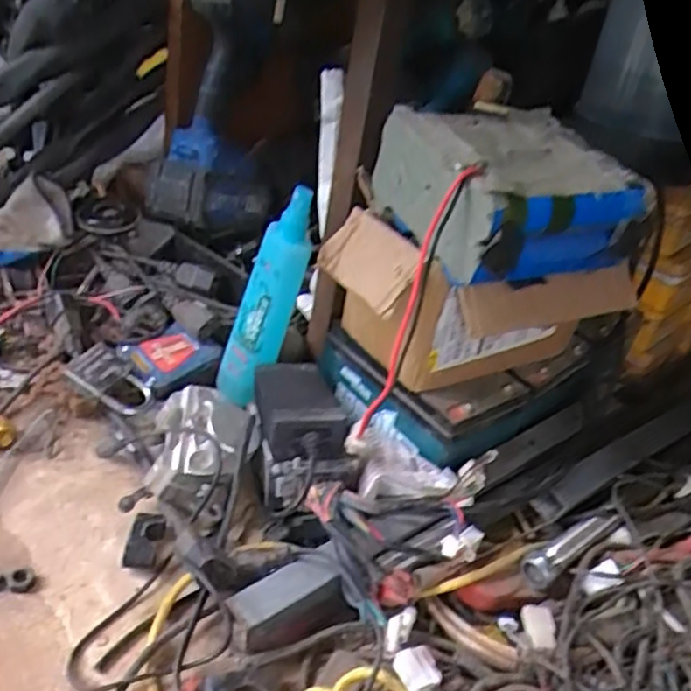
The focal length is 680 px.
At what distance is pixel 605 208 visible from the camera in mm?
441

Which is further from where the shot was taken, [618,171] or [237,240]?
[237,240]

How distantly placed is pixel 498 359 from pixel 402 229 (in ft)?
0.451

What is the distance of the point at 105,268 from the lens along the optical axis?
668 millimetres

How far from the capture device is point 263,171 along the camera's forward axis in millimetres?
702

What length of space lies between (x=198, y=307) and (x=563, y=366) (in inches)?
13.38

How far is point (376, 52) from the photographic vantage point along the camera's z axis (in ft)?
1.598

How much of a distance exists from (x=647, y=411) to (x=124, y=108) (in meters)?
0.618

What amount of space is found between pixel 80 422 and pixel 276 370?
17.1 cm

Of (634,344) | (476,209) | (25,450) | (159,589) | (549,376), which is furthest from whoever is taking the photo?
(634,344)

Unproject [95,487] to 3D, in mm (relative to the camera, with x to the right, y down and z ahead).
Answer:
(-190, 108, 518)

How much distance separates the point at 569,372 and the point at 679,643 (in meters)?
0.234

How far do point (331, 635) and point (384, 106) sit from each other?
37.7 centimetres

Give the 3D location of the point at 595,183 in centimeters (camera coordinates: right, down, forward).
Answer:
(16.1, -10.5, 43.9)

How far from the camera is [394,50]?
503 mm

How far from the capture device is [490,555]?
48.7 cm

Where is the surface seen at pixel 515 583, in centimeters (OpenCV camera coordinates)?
(11.8, 16.5, 47.2)

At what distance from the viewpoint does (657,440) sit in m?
0.611

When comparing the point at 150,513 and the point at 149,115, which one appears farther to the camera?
the point at 149,115

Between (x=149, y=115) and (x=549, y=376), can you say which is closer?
(x=549, y=376)

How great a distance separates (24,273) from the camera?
0.658 meters

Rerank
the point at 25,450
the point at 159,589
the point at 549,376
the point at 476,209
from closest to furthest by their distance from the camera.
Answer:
the point at 476,209
the point at 159,589
the point at 25,450
the point at 549,376

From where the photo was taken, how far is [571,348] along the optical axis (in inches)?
23.92
